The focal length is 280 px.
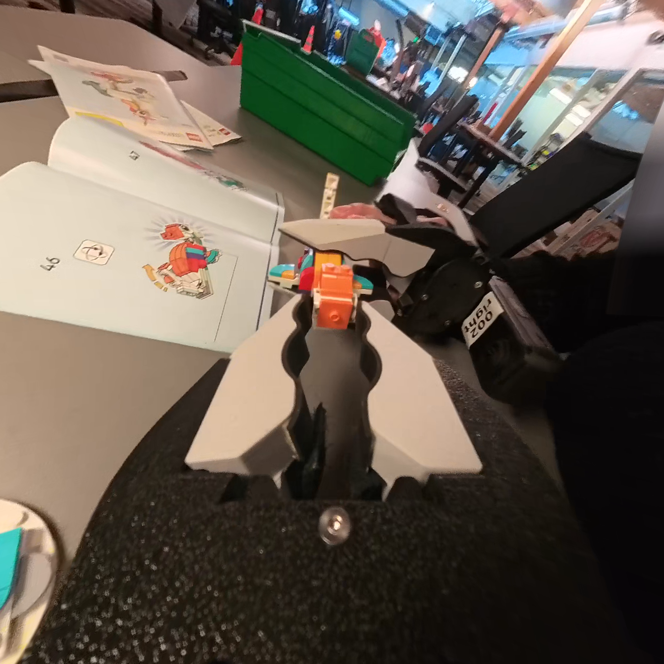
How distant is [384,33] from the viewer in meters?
4.311

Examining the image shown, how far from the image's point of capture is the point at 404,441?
6.8 cm

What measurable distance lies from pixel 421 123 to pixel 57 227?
4.446 m

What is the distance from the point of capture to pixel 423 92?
432.5 centimetres

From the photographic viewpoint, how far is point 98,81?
317 millimetres

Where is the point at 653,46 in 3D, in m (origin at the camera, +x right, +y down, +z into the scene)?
(4.321, -3.846, 3.749)

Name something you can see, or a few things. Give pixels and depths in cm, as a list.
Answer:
- desk (90, 388): 13.3 cm
- white plate (25, 574): 8.9 cm

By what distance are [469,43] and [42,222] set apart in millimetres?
7134

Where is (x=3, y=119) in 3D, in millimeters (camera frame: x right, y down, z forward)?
(-261, -169, 221)

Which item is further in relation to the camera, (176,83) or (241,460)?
(176,83)

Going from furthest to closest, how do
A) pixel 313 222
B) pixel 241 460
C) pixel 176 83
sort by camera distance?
pixel 176 83, pixel 313 222, pixel 241 460

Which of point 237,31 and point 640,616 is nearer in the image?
point 640,616

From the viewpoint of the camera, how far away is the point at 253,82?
0.446 metres

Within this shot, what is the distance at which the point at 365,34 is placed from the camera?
2917 mm

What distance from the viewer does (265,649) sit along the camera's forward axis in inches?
1.47

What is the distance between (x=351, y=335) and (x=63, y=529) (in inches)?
7.37

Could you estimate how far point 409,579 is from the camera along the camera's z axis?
0.143 ft

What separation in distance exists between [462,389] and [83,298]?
0.195m
